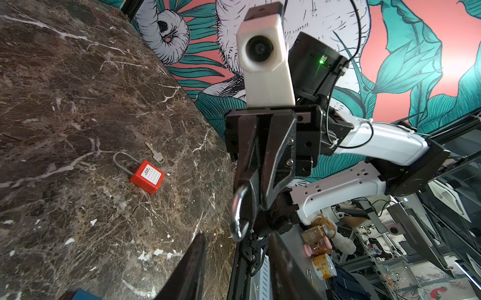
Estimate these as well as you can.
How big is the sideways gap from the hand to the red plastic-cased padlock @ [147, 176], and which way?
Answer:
It comes to 15.0 cm left.
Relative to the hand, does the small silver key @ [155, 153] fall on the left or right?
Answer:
Going by the photo, left.
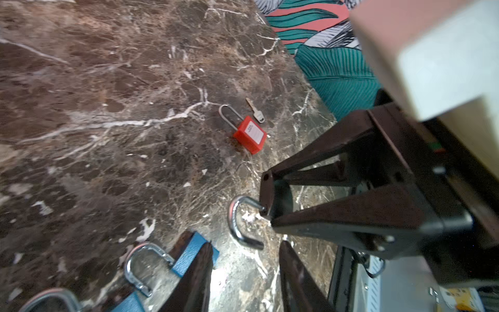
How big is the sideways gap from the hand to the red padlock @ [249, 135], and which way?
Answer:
It comes to 1.2 cm right.
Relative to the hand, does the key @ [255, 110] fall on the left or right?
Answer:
Going by the photo, right.
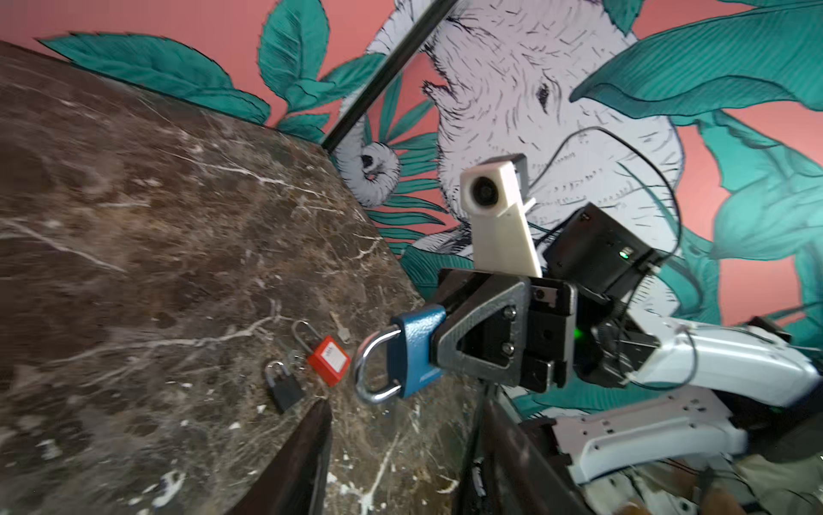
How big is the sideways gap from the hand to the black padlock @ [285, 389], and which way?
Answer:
It comes to 12.3 cm left.
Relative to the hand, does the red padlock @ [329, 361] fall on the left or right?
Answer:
Going by the photo, left.
